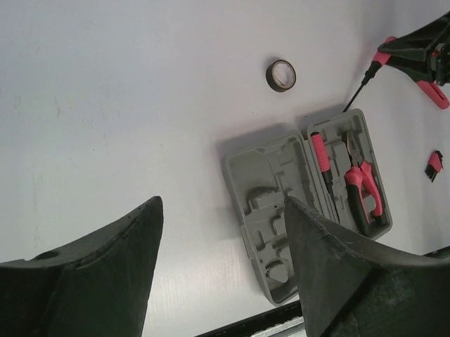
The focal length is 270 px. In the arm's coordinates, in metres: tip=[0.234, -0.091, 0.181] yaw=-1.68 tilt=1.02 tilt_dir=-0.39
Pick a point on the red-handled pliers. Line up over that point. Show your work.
Red-handled pliers: at (358, 178)
Where the gripper would land: (160, 197)
Gap right in the picture ≈ 0.285 m
Gap up in the picture ≈ 0.024 m
Picture right, in the arm's axes = (cos(yaw), sin(yaw)) = (cos(-1.68), sin(-1.68)) = (-0.109, -0.994)
Picture up, in the arm's axes = (-sin(yaw), cos(yaw)) = (0.994, -0.109)
Move = gap right × picture right + gap up × picture up = 0.285 × (-0.109, -0.994) + 0.024 × (0.994, -0.109) = (-0.007, -0.286) m
Target = tip + move = (0.234, -0.091) + (-0.007, -0.286) = (0.227, -0.377) m
Length of the move = √((-0.007)² + (-0.286)²) = 0.286 m
Lined up to begin with (within 0.02 m)? 0.286 ≥ 0.02, so no
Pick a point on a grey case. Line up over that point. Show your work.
Grey case: at (266, 172)
Where the gripper would land: (160, 197)
Gap right in the picture ≈ 0.135 m
Gap up in the picture ≈ 0.031 m
Picture right, in the arm's axes = (cos(yaw), sin(yaw)) = (cos(-1.68), sin(-1.68)) = (-0.109, -0.994)
Picture up, in the arm's axes = (-sin(yaw), cos(yaw)) = (0.994, -0.109)
Move = gap right × picture right + gap up × picture up = 0.135 × (-0.109, -0.994) + 0.031 × (0.994, -0.109) = (0.016, -0.138) m
Target = tip + move = (0.234, -0.091) + (0.016, -0.138) = (0.250, -0.229) m
Length of the move = √(0.016² + (-0.138)²) = 0.139 m
Lined up to begin with (within 0.02 m)? 0.139 ≥ 0.02, so no
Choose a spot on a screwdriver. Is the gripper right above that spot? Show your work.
Screwdriver: at (318, 142)
Where the gripper would land: (160, 197)
Gap right in the picture ≈ 0.208 m
Gap up in the picture ≈ 0.073 m
Picture right, in the arm's axes = (cos(yaw), sin(yaw)) = (cos(-1.68), sin(-1.68)) = (-0.109, -0.994)
Picture up, in the arm's axes = (-sin(yaw), cos(yaw)) = (0.994, -0.109)
Move = gap right × picture right + gap up × picture up = 0.208 × (-0.109, -0.994) + 0.073 × (0.994, -0.109) = (0.050, -0.215) m
Target = tip + move = (0.234, -0.091) + (0.050, -0.215) = (0.284, -0.306) m
Length of the move = √(0.050² + (-0.215)²) = 0.221 m
Lined up (within 0.02 m)? 0.221 ≥ 0.02, so no
